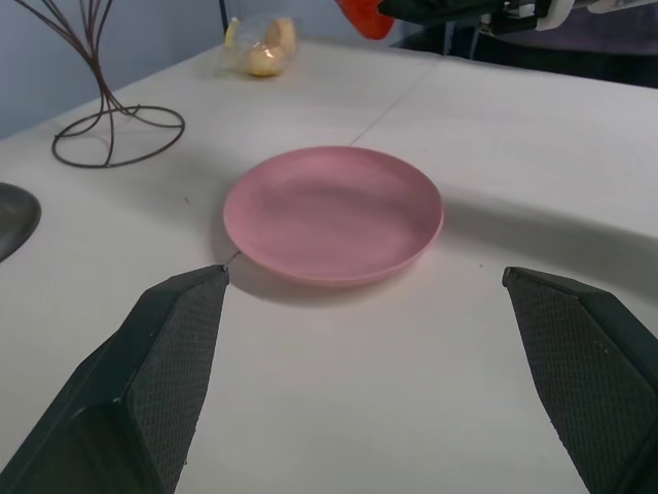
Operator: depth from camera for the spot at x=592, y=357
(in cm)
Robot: Roughly 6.9 cm.
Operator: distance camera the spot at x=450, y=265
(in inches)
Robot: The camera is 13.2 in from the spot at x=450, y=265.
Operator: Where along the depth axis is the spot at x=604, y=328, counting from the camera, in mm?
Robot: The camera is 68 mm from the spot at x=604, y=328.
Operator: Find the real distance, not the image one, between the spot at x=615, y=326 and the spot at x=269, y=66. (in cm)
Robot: Roughly 66.3 cm.
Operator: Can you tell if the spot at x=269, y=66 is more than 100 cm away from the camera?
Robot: no
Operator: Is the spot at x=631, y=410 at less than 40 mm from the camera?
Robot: no
